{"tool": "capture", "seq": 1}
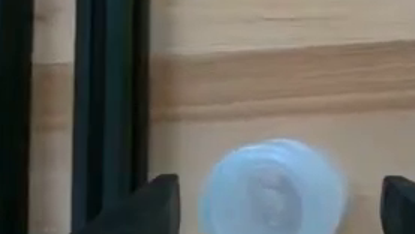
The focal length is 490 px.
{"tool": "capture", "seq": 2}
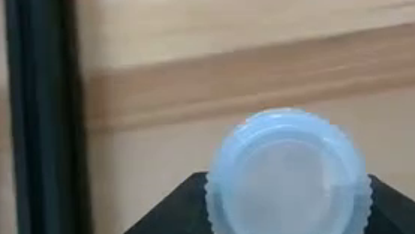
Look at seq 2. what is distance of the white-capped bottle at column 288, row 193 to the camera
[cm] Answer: 8.3
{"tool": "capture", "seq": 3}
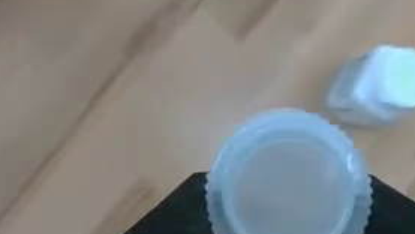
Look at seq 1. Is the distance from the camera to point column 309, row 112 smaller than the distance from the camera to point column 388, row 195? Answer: no
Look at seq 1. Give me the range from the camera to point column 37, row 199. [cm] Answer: 19.5
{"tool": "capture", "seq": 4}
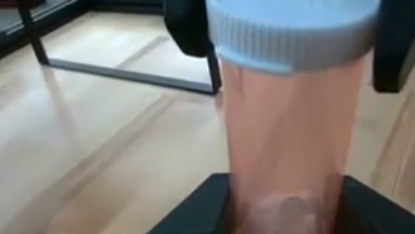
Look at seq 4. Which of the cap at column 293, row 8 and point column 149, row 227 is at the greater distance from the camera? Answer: point column 149, row 227
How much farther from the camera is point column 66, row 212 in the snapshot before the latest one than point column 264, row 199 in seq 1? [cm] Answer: 20.1
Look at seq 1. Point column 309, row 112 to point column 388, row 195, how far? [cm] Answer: 6.7
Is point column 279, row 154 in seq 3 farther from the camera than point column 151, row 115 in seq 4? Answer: no
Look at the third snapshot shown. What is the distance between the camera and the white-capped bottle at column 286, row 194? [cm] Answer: 8.4
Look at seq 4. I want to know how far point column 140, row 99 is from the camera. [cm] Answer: 37.8
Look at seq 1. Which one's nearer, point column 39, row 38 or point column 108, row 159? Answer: point column 108, row 159
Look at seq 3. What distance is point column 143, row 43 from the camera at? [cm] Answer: 36.0
